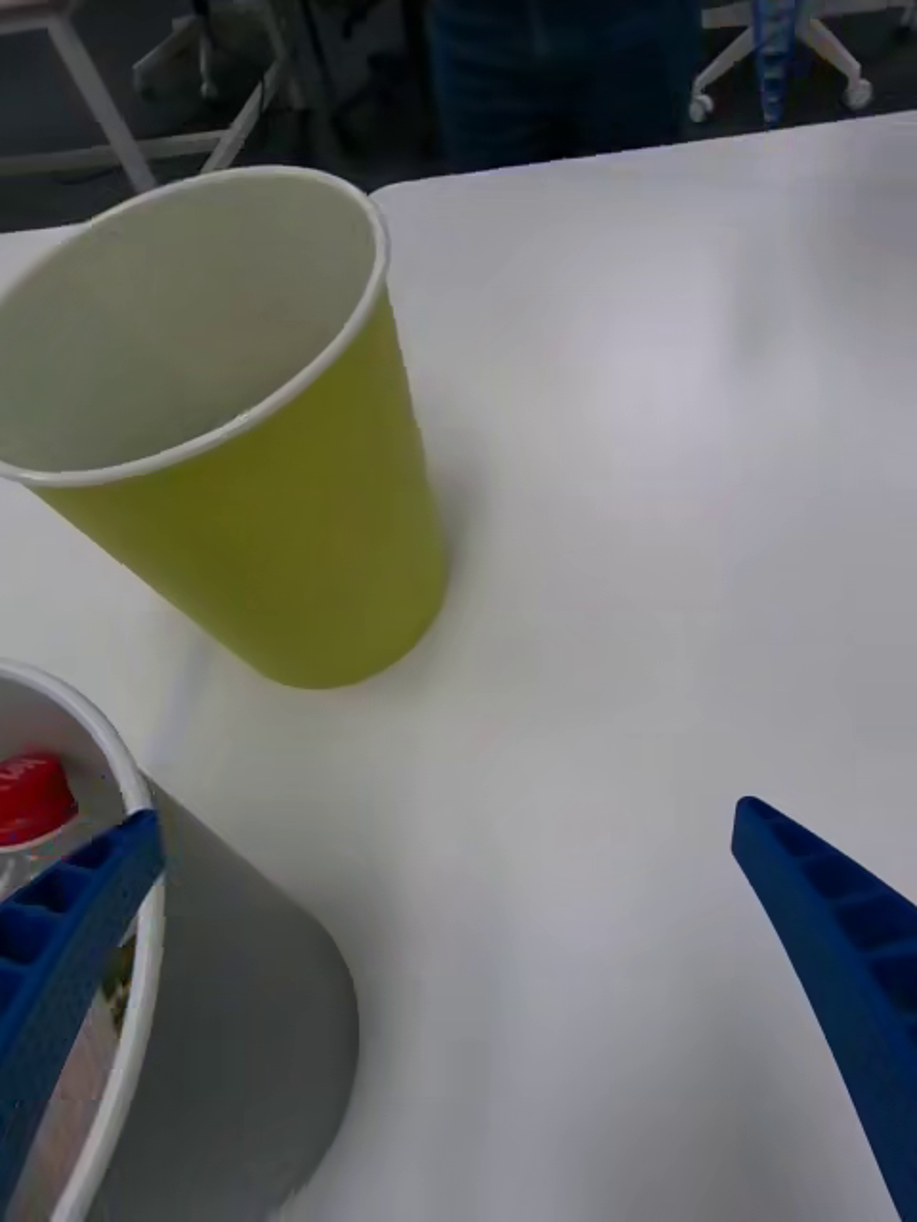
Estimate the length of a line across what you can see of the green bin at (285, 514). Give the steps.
Physical span ~ 26.4 cm
Opposite edges: (160, 189), (255, 668)
Span in the image = sqrt((255 - 160)**2 + (668 - 189)**2) = 488 px
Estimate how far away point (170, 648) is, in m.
0.520
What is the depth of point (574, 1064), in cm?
34.2
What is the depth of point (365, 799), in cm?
43.1
